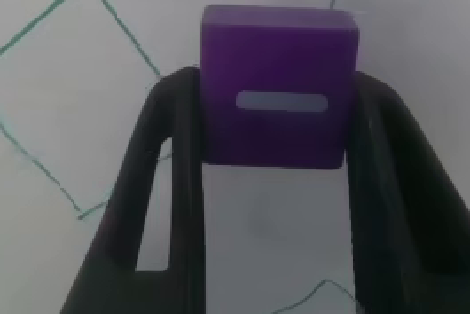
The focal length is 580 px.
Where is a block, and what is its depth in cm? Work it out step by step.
Location: (275, 50)
Edge pixels: (201, 83), (353, 90)
Size in pixels = sqrt((353 - 201)**2 + (90 - 83)**2) = 152 px
True size ~ 2.9 cm
Depth = focal length * true size / size in pixels = 580 * 2.9 / 152 = 11.1 cm
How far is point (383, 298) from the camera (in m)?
0.083
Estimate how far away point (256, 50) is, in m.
0.108
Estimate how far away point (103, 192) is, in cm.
15.9
